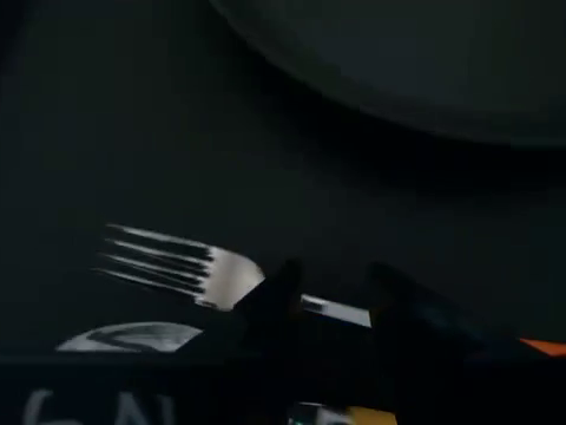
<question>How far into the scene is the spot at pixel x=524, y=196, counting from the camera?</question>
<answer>Approximately 131 millimetres.</answer>
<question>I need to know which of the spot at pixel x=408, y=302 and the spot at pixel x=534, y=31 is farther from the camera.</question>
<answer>The spot at pixel x=534, y=31 is farther.</answer>
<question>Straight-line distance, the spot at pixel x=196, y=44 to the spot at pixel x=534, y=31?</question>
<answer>Just about 133 millimetres.</answer>
